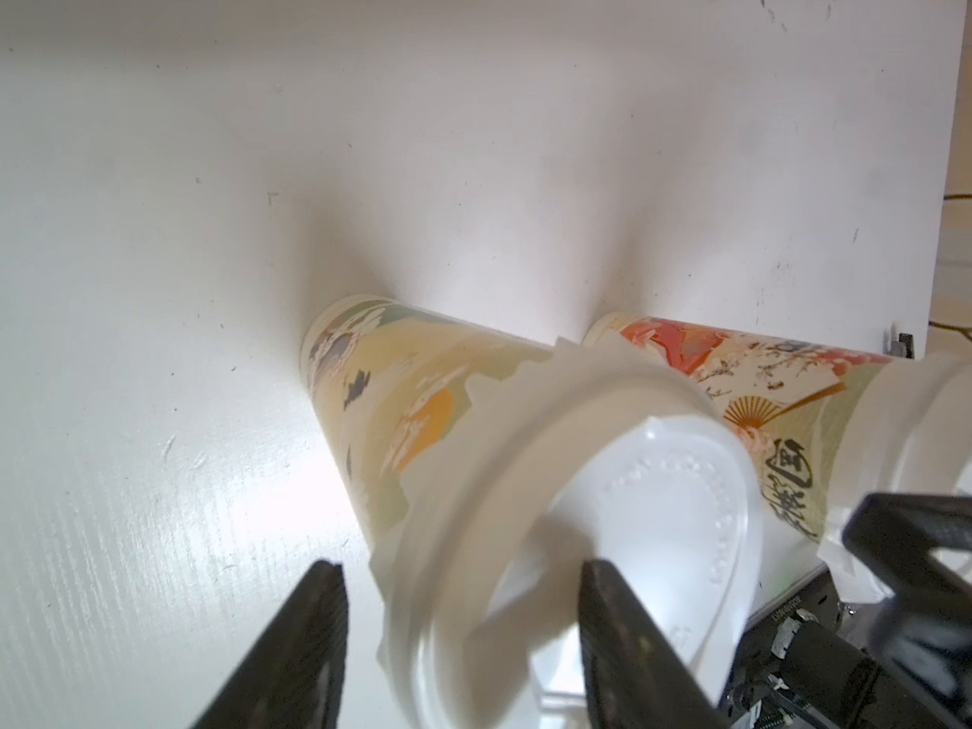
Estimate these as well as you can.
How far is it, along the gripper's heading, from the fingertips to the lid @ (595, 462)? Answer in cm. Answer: 1.2 centimetres
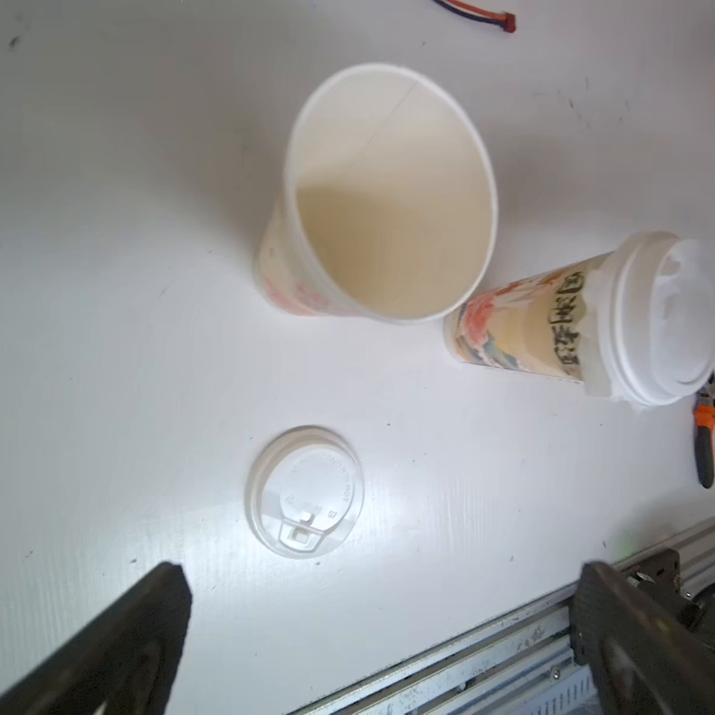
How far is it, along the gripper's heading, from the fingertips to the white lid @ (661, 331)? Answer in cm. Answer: 12.7 centimetres
